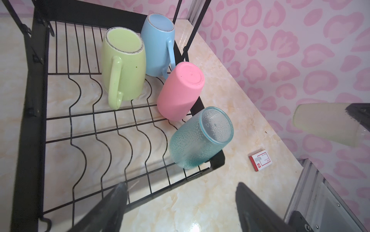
Operator: does the surface at [307, 49] sit further than 19 cm away from the lens
Robot: yes
Operator: How far into the scene is the dish rack seen at [30, 100], counting from the camera in cm? Roughly is fine.
Robot: 17 cm
Operator: i need the depth for the teal tumbler seen at [199, 138]
Give it in cm. Roughly is fine.
Robot: 18 cm
Operator: does the surface at [71, 213] sit closer to the lens than the surface at [46, 13] does
Robot: yes
Operator: the depth at the surface at [261, 8] in cm? Roughly is fine.
Robot: 43 cm
Operator: Give the depth of the surface at [88, 15] relative to the camera. Give it in cm. Roughly is fine.
Robot: 31 cm
Operator: Depth estimate for the surface at [244, 137], please. Give it in cm. Roughly is fine.
Robot: 40 cm
Operator: What's the range from the camera to the surface at [105, 82] in cm? Roughly is fine.
Robot: 24 cm
